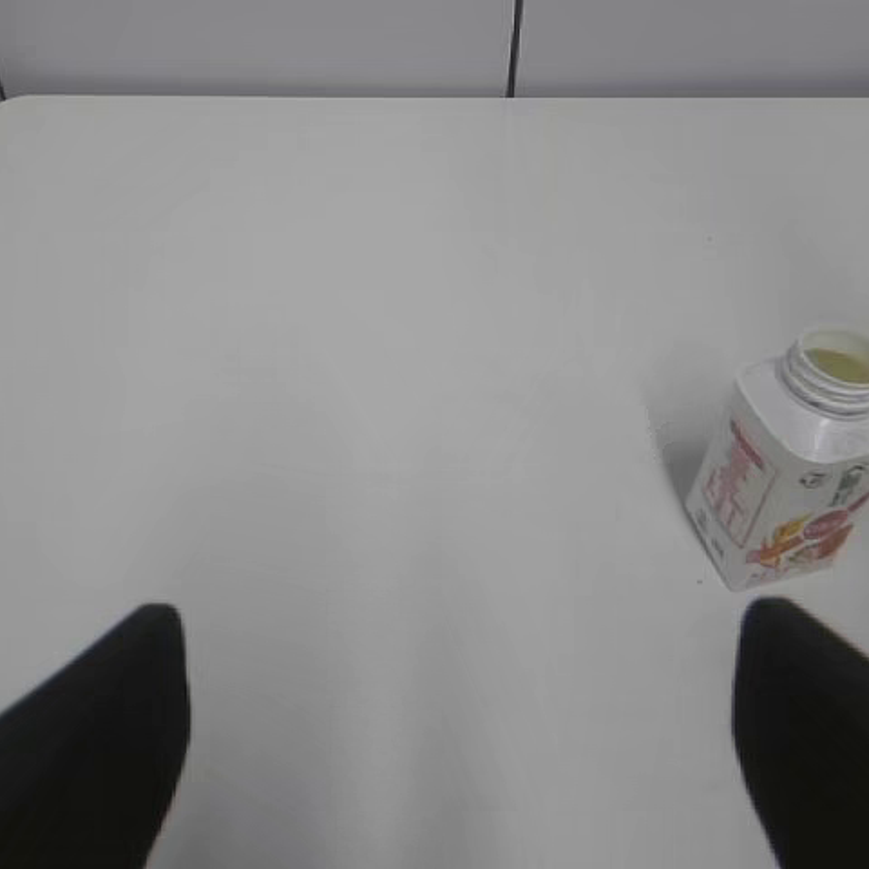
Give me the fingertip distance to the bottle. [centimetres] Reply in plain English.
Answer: 25.3 centimeters, roughly.
